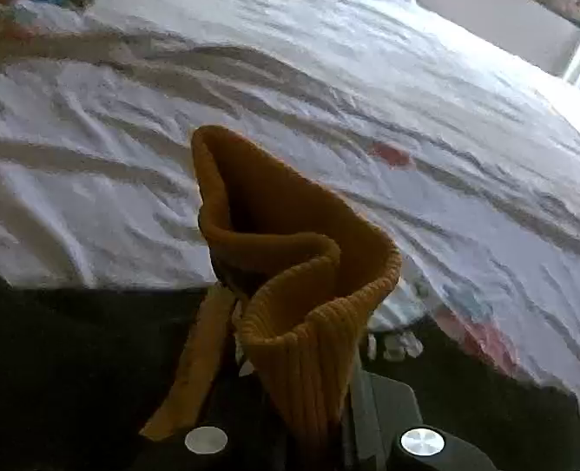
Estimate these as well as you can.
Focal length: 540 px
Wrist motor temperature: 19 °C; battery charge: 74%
Which has more distance from the camera: the orange ribbed cuff located at (313,282) or point (472,125)?
Answer:
Probably point (472,125).
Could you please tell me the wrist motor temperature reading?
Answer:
The wrist motor temperature is 19 °C.
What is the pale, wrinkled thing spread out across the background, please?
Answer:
A fabric sheet
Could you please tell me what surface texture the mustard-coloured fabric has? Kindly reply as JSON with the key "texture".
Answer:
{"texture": "ribbed"}
what is distance between point (458,235) and the orange ribbed cuff located at (313,282)
Answer:
Estimated: 47.6 cm.
Looking at this photo, what's the depth of point (372,143)?
Answer:
Its depth is about 61.0 cm.
Tell me how far into the scene point (441,338) sits, measured from the camera.
Answer:
40.2 cm.
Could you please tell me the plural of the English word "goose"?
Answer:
Geese
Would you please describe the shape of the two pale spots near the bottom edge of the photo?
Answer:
The two pale spots are oval.
